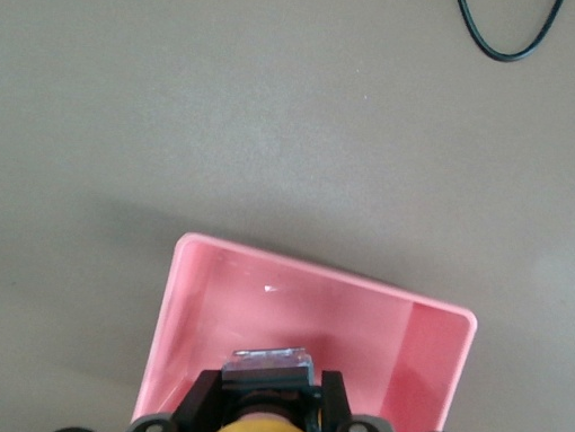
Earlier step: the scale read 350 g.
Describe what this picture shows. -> A black gripper with a clear, shiny piece at its tip is over a pink plastic bin on a plain grey surface, with a loop of dark cord at the top right.
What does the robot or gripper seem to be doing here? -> Possibly placing something into a container, or taking it out.
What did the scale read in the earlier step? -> 350 g
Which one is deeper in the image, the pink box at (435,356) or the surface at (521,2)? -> The surface at (521,2)
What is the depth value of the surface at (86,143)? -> 0.268 meters
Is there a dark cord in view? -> Yes, at the top right.
